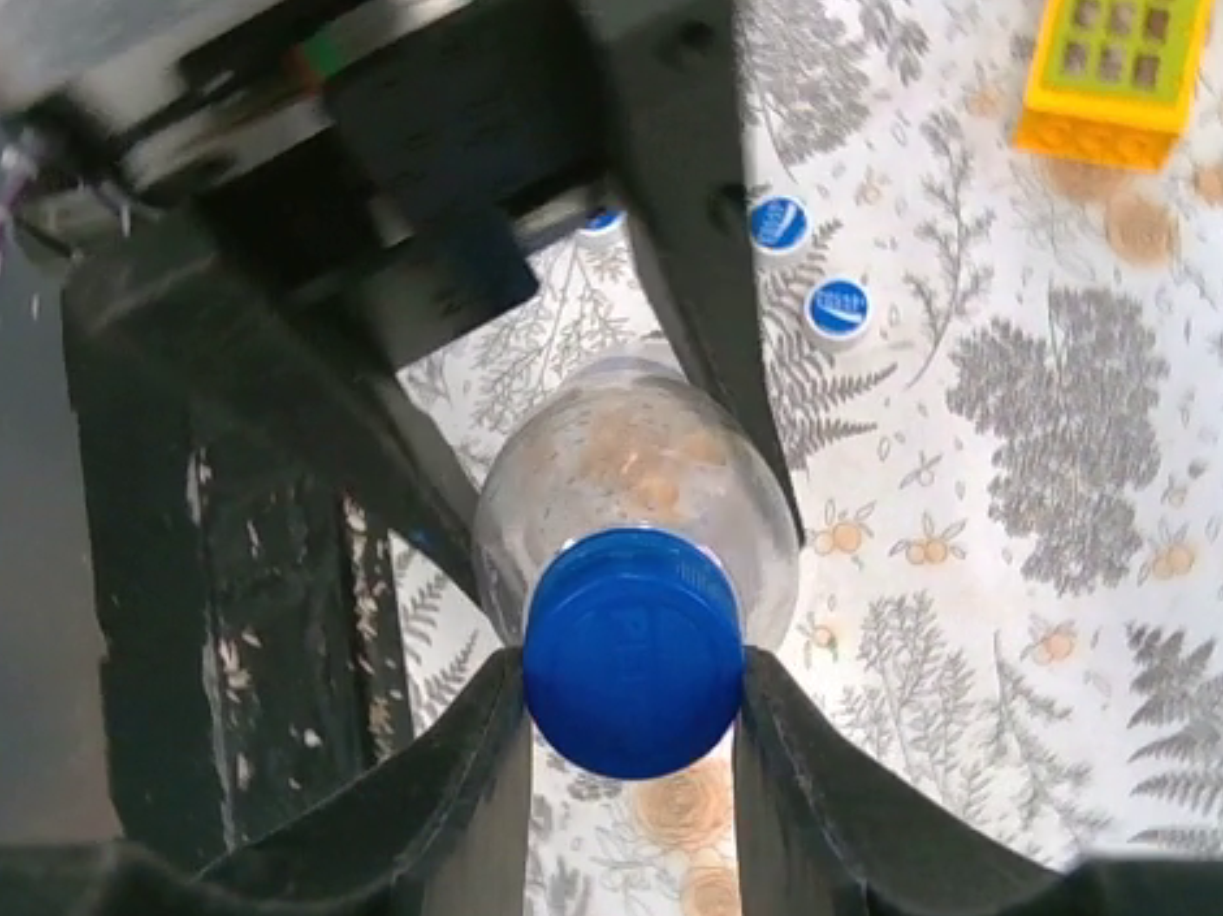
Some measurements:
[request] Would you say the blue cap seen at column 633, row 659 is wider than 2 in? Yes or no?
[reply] no
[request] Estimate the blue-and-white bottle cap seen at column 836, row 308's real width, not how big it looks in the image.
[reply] 1.1 in
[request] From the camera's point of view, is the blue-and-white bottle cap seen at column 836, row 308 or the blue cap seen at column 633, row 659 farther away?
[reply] the blue-and-white bottle cap
